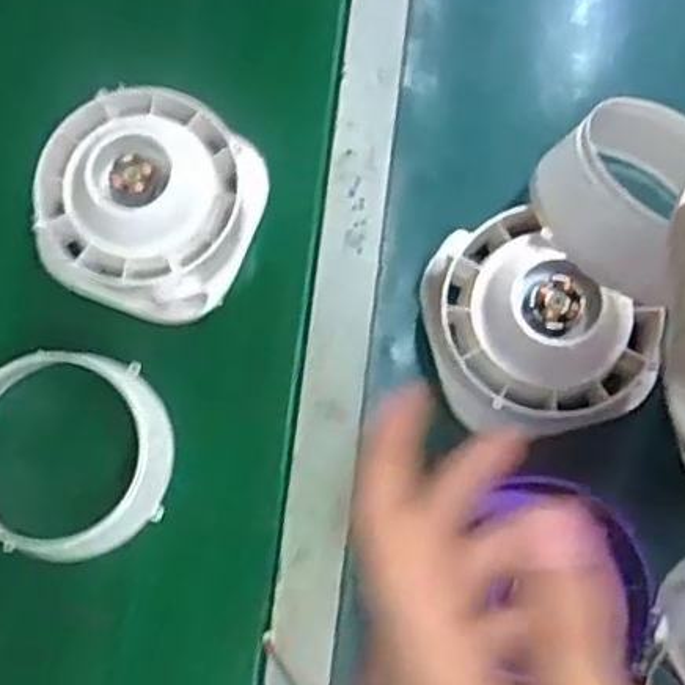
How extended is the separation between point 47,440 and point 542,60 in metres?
0.431

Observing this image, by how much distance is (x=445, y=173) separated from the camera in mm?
610

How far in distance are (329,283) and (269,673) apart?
0.246m

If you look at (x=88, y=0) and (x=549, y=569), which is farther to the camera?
(x=88, y=0)

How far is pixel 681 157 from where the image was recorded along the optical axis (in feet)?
1.896

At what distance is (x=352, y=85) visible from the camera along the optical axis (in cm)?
62.0

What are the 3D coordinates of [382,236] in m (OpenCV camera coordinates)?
(0.027, -0.070, 0.600)

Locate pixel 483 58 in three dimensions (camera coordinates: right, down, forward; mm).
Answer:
(100, -201, 645)

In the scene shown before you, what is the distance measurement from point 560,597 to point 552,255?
337 mm

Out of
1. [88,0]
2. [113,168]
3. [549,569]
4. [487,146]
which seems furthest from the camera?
[88,0]

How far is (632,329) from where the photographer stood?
0.530 metres

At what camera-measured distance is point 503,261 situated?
0.542m

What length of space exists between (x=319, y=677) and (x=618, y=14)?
0.499 metres

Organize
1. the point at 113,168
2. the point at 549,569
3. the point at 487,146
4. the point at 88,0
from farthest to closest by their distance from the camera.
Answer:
the point at 88,0 > the point at 487,146 > the point at 113,168 > the point at 549,569

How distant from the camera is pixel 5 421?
0.564 m

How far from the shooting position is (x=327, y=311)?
592mm

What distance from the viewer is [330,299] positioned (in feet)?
1.949

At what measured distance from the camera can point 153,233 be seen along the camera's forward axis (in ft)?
1.836

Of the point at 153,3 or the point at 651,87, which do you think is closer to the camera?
the point at 651,87

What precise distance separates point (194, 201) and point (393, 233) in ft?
0.431

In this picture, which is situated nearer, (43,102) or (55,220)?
(55,220)

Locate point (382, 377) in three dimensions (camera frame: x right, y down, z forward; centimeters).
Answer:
(2.6, 2.3, 58.1)

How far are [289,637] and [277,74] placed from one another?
45.9cm
